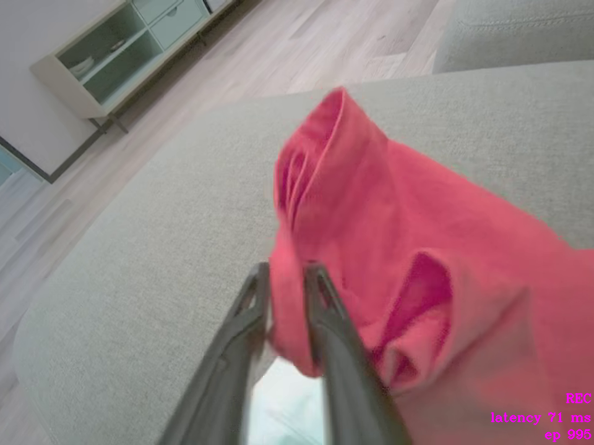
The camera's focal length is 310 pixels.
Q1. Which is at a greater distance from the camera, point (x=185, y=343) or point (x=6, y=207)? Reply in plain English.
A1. It's point (x=6, y=207).

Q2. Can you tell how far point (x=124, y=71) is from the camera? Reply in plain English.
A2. About 70 in from the camera.

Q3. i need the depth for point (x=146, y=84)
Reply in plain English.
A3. 84 in, roughly.

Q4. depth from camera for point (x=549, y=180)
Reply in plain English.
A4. Roughly 7 in from the viewpoint.

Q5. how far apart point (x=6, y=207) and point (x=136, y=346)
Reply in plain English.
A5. roughly 103 in

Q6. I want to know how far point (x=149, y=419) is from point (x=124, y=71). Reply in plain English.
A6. Close to 83 in.

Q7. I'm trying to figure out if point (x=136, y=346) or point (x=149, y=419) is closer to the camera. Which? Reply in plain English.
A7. The closer one is point (x=149, y=419).

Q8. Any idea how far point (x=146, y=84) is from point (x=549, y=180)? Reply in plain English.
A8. I get 97 in.

